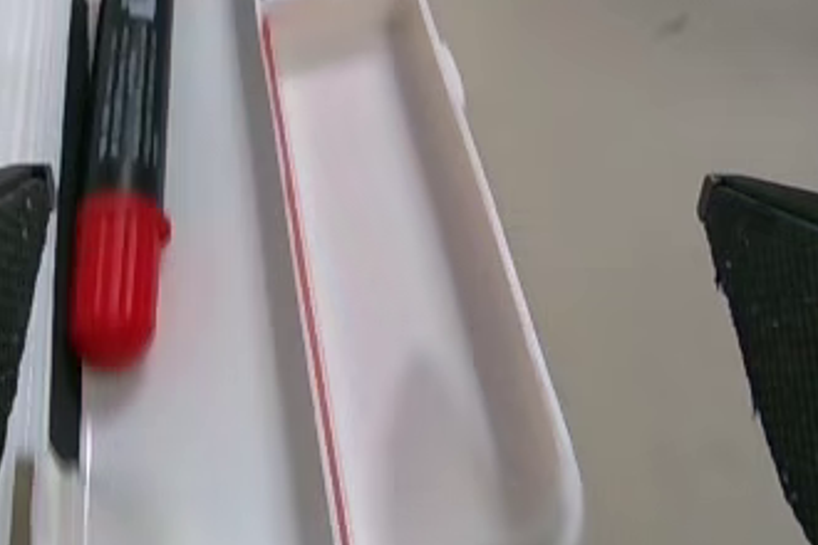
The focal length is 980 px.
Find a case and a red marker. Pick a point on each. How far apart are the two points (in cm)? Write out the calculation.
Case: pixel (328, 462), depth ≈ 16.2 cm
Red marker: pixel (125, 229), depth ≈ 19.4 cm
Difference in the image plane ≈ 5.3 cm
Depth difference = 19.4 − 16.2 = 3.2 cm
Straight-line distance = √(difference in the image plane² + depth difference²) = √(5.3² + 3.2²) = 6.2 cm
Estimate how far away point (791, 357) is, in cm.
8.5
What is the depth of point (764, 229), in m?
0.09
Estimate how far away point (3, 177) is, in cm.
9.8
